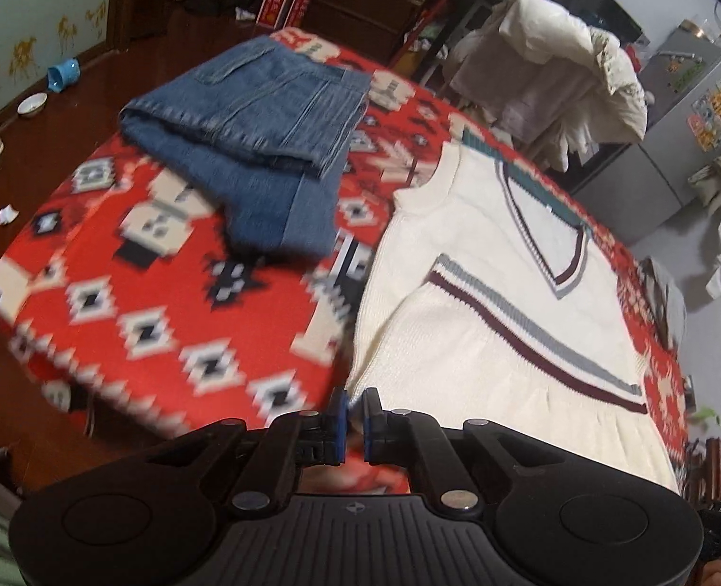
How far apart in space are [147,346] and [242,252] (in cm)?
8.6

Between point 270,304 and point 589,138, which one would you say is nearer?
point 270,304

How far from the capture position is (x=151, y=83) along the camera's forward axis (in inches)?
39.49

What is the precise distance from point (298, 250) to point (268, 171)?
0.09 m

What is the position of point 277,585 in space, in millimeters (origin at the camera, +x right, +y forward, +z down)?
(-12, 36, 41)

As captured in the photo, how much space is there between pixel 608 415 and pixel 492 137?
0.46 meters

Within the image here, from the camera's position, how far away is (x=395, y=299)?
254 mm

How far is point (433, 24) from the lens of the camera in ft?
4.02

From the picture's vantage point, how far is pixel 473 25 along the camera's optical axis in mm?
1197

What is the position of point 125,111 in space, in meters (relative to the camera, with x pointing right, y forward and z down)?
(-0.192, 0.215, -0.154)

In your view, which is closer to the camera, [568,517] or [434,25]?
[568,517]

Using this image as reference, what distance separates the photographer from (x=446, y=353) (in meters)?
0.24

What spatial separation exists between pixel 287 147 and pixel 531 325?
0.875 feet

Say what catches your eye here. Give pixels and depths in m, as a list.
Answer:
- cream knit sweater (490,288): 0.306 m
- white padded jacket (566,59): 0.643 m
- red patterned blanket (133,278): 0.189 m

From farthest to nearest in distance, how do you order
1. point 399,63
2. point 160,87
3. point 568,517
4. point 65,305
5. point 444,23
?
point 399,63 > point 444,23 > point 160,87 > point 65,305 > point 568,517

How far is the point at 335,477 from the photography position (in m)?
0.18

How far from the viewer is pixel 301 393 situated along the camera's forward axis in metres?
0.20

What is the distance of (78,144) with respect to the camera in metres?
0.77
